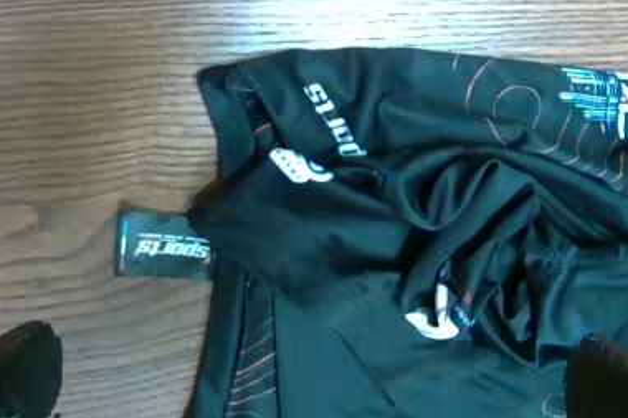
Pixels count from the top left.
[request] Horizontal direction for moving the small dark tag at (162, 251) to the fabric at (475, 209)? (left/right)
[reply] Right
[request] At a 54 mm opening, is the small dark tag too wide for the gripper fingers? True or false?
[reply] False
